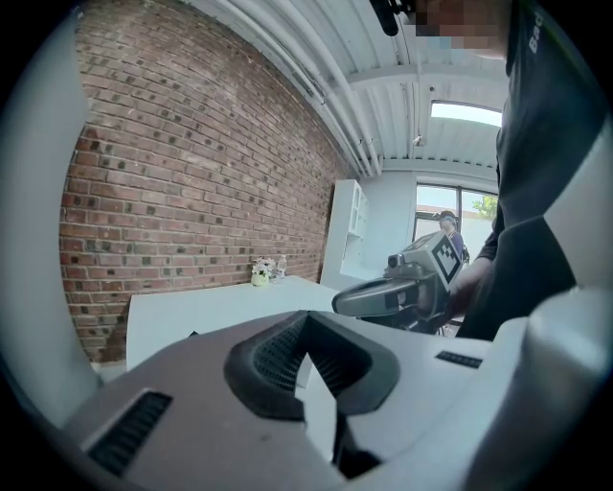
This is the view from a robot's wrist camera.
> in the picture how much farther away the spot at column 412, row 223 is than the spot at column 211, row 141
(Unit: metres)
Approx. 1.86 m
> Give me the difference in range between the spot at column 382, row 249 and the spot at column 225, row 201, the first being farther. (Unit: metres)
Approx. 1.96 m
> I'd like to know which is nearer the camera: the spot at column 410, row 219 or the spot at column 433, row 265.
The spot at column 433, row 265
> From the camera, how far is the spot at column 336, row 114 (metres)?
Approx. 1.44 m
